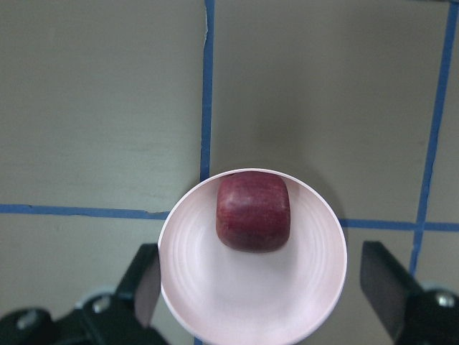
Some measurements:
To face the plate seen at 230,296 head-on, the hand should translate 0.021 m left and 0.146 m down.
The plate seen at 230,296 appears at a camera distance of 0.380 m.
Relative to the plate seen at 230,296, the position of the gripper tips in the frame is higher.
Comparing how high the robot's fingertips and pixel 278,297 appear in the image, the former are higher.
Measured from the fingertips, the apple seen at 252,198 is 0.132 m away.
